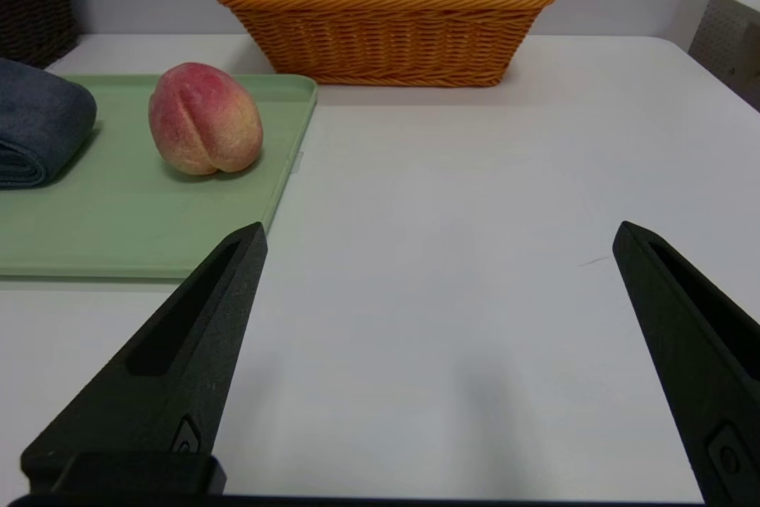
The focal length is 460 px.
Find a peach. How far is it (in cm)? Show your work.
Pixel: (203, 111)
Edge pixels: (199, 63), (210, 173)
Apparent span = √((210 - 199)² + (173 - 63)²) = 111 px
Actual span ≈ 7.1 cm
Distance = focal length × actual span / apparent span = 460 × 7.1 / 111 = 29.4 cm
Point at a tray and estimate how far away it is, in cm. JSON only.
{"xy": [131, 219], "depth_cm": 29.5}
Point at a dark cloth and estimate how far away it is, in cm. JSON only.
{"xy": [18, 111], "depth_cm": 31.0}
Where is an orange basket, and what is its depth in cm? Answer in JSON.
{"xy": [387, 43], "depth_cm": 41.4}
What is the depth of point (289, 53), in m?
0.432
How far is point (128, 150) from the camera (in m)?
0.359
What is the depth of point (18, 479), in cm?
17.8
